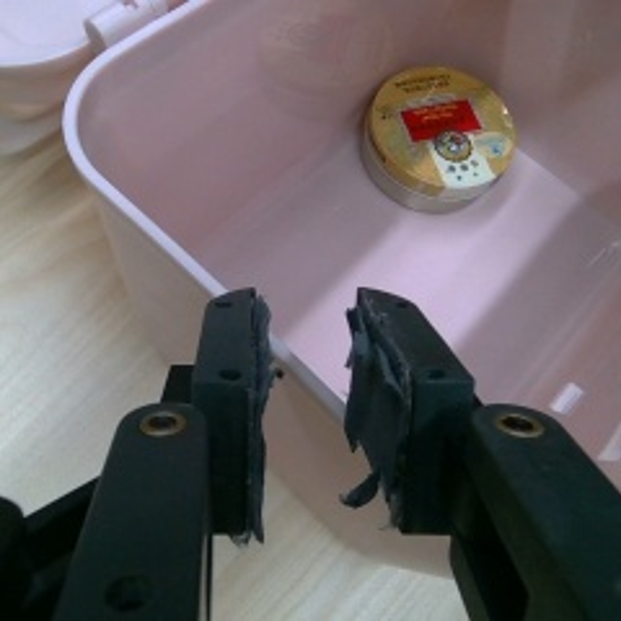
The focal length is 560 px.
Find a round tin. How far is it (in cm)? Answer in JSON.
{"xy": [438, 141], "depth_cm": 25.7}
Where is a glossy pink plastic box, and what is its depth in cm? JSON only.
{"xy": [606, 285], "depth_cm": 26.4}
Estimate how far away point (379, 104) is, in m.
0.26
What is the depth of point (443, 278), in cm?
25.9
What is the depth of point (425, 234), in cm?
26.7
